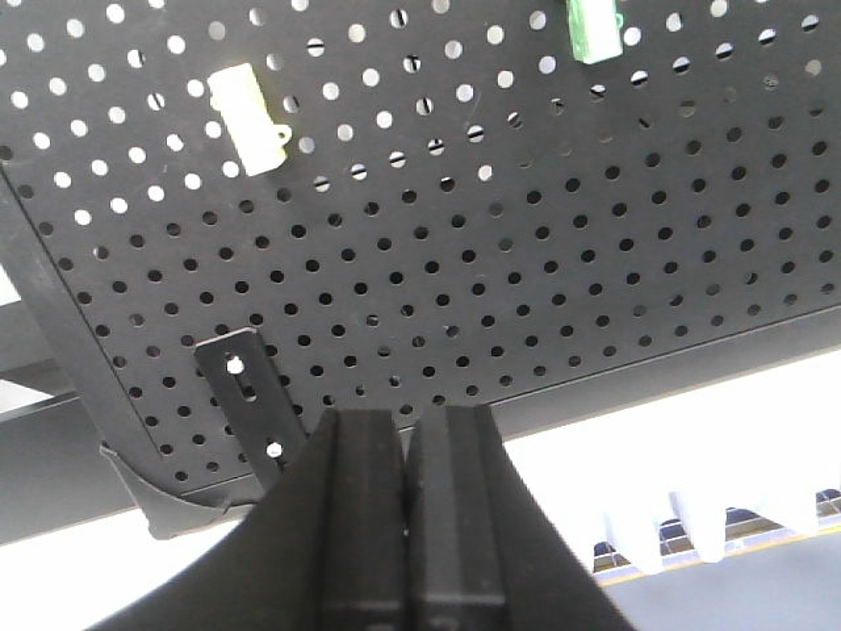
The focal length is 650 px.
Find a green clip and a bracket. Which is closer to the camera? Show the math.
Green clip: at (593, 28), depth ≈ 22.3 cm
Bracket: at (242, 393), depth ≈ 29.2 cm
Comparison: 22.3 < 29.2
Closer: green clip
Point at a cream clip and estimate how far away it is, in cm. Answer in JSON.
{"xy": [250, 115], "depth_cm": 23.4}
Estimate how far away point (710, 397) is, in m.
0.300
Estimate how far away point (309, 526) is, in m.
0.077
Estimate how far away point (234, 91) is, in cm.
23.0
